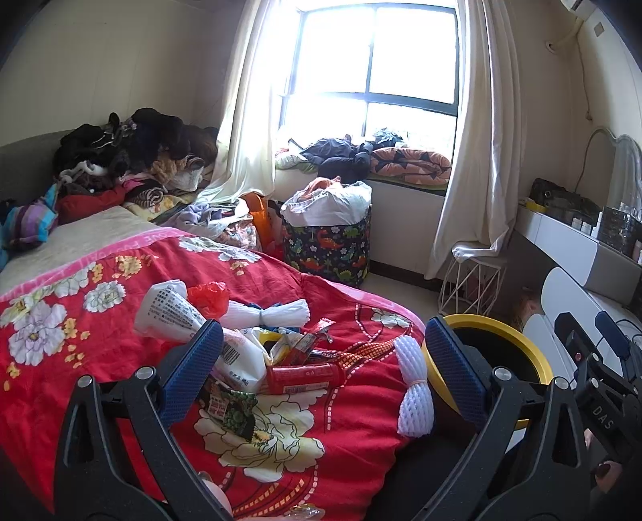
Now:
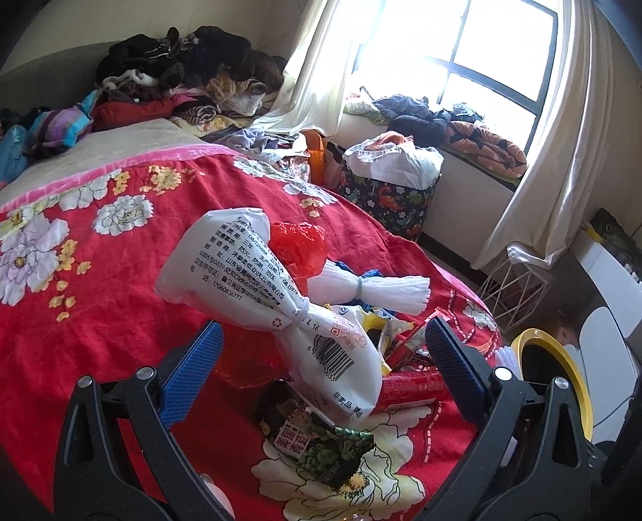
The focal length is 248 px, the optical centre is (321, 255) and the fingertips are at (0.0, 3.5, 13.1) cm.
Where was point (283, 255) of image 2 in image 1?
[199, 303]
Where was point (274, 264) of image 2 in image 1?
[187, 306]
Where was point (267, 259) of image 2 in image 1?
[182, 304]
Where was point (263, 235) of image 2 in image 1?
[182, 293]
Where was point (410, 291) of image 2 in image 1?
[290, 310]
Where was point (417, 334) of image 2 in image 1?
[304, 339]
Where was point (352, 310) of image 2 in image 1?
[251, 330]
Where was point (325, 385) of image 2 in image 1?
[224, 368]
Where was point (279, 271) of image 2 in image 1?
[191, 310]
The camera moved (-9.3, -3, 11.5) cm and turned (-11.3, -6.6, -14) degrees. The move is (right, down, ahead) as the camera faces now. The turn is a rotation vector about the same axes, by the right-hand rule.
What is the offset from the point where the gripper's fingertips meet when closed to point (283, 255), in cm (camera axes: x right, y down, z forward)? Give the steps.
Same point in image 1: (199, 303)
Lens distortion: too large to triangulate
Depth by eye ≈ 18.7 cm
Right of the camera = (x - centre x) × depth / focal length = (283 - 321) × 18.7 / 248 = -2.9 cm
Down from the camera = (y - centre y) × depth / focal length = (255 - 255) × 18.7 / 248 = 0.0 cm
Offset = (right, down, depth) - fingertips = (-2.9, 0.0, 18.7) - (0.0, 3.5, 13.1) = (-2.9, -3.5, 5.6) cm
Between the fingers? no
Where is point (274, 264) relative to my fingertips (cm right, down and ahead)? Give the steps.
Same point in image 1: (187, 306)
Lens distortion: too large to triangulate
Depth by eye ≈ 14.0 cm
Right of the camera = (x - centre x) × depth / focal length = (274 - 321) × 14.0 / 248 = -2.7 cm
Down from the camera = (y - centre y) × depth / focal length = (264 - 255) × 14.0 / 248 = 0.5 cm
Offset = (right, down, depth) - fingertips = (-2.7, 0.5, 14.0) - (0.0, 3.5, 13.1) = (-2.7, -3.0, 0.9) cm
Between the fingers? no
